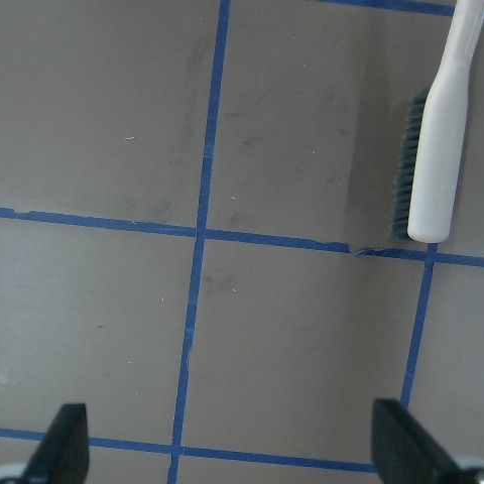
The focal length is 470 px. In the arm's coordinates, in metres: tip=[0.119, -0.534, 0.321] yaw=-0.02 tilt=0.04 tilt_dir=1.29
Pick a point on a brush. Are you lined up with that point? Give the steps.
Brush: pixel (439, 172)
Spot straight below the gripper: (204, 278)
Offset right in the picture ≈ 0.208 m
Offset up in the picture ≈ 0.098 m
Picture right, in the arm's axes = (cos(yaw), sin(yaw)) = (cos(-0.02), sin(-0.02)) = (1.000, -0.020)
Picture up, in the arm's axes = (-sin(yaw), cos(yaw)) = (0.020, 1.000)
Move = offset right × picture right + offset up × picture up = 0.208 × (1.000, -0.020) + 0.098 × (0.020, 1.000) = (0.210, 0.094) m
Target = tip + move = (0.119, -0.534) + (0.210, 0.094) = (0.329, -0.440) m
Length of the move = √(0.210² + 0.094²) = 0.230 m
Lined up (within 0.02 m)? 0.230 ≥ 0.02, so no
